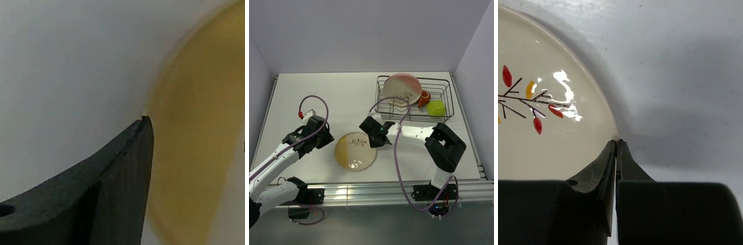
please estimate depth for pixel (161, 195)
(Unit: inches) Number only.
10.9
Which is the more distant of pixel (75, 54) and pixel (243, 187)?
pixel (243, 187)
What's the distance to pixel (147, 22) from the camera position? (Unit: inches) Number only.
9.3
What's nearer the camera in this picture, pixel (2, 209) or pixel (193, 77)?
pixel (2, 209)
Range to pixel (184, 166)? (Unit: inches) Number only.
10.7
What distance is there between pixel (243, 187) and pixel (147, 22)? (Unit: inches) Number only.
5.0
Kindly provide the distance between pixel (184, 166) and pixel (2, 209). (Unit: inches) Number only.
7.8
